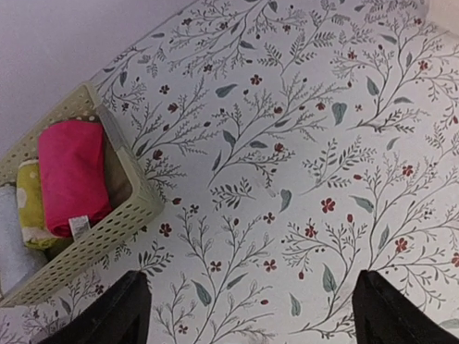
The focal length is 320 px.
- the towel at column 38, row 238 side-to-side offset: 28.9 centimetres to the left
- nearest fingertip candidate the perforated basket at column 143, row 205 vs the small white tag at column 80, row 224: the perforated basket
- end effector tip to the cloth at column 71, row 145 distance: 37.1 centimetres
- measured depth of the towel at column 38, row 238: 34.4 centimetres
